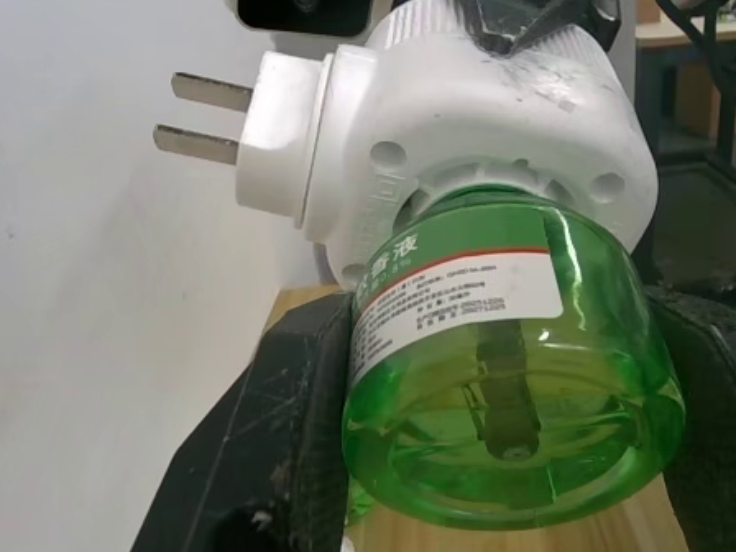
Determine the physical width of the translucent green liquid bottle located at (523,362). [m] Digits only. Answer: 0.037
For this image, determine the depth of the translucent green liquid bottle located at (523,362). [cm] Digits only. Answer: 6.7
